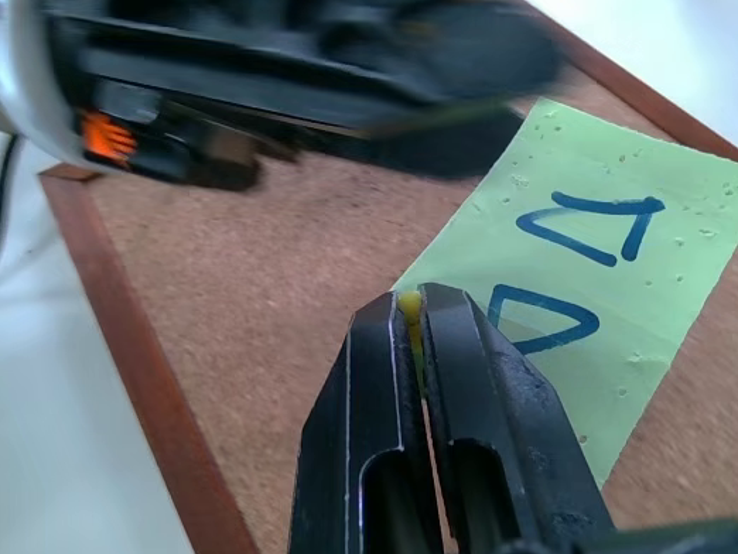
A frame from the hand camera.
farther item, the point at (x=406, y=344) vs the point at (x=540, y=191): the point at (x=540, y=191)
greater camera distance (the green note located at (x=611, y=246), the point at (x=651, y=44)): the point at (x=651, y=44)
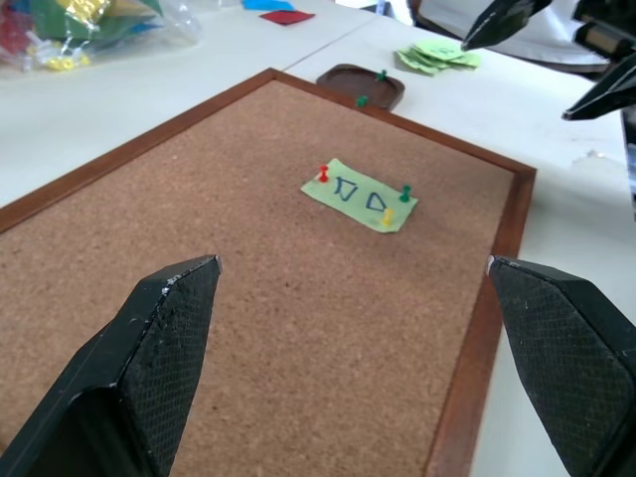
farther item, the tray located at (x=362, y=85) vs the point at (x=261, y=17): the point at (x=261, y=17)
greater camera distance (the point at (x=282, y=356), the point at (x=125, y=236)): the point at (x=125, y=236)
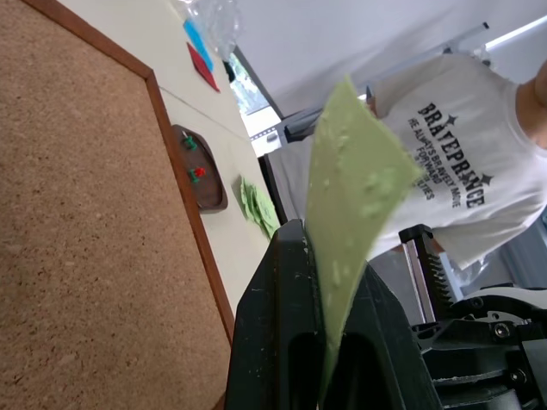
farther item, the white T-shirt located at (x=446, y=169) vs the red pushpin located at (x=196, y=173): the white T-shirt
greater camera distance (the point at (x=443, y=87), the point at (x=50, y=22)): the point at (x=443, y=87)
